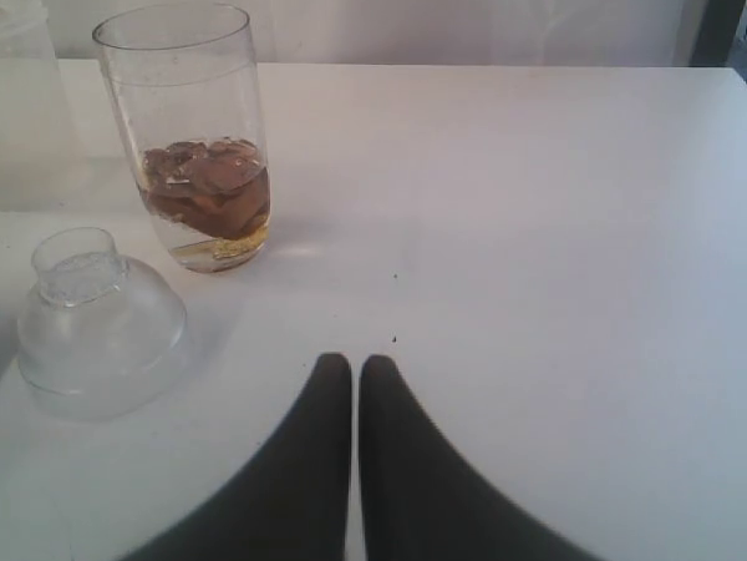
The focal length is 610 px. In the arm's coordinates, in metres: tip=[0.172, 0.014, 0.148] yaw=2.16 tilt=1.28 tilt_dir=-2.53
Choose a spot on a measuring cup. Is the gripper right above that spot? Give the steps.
Measuring cup: pixel (193, 135)
Spot straight below the gripper: below the picture
Offset right in the picture ≈ -0.088 m
Offset up in the picture ≈ 0.238 m
Picture right, in the arm's axes = (cos(yaw), sin(yaw)) = (cos(2.16), sin(2.16)) = (-0.556, 0.831)
Picture up, in the arm's axes = (-sin(yaw), cos(yaw)) = (-0.831, -0.556)
Move = offset right × picture right + offset up × picture up = -0.088 × (-0.556, 0.831) + 0.238 × (-0.831, -0.556) = (-0.149, -0.205) m
Target = tip + move = (0.172, 0.014) + (-0.149, -0.205) = (0.023, -0.191) m
Distance to move = √((-0.149)² + (-0.205)²) = 0.253 m
Lined up (within 0.02 m)? 0.253 ≥ 0.02, so no
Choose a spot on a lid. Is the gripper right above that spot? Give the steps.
Lid: pixel (101, 323)
Spot straight below the gripper: below the picture
Offset right in the picture ≈ -0.129 m
Offset up in the picture ≈ 0.149 m
Picture right, in the arm's axes = (cos(yaw), sin(yaw)) = (cos(2.16), sin(2.16)) = (-0.556, 0.831)
Picture up, in the arm's axes = (-sin(yaw), cos(yaw)) = (-0.831, -0.556)
Move = offset right × picture right + offset up × picture up = -0.129 × (-0.556, 0.831) + 0.149 × (-0.831, -0.556) = (-0.052, -0.190) m
Target = tip + move = (0.172, 0.014) + (-0.052, -0.190) = (0.120, -0.176) m
Distance to move = √((-0.052)² + (-0.190)²) = 0.197 m
Lined up (within 0.02 m)? 0.197 ≥ 0.02, so no
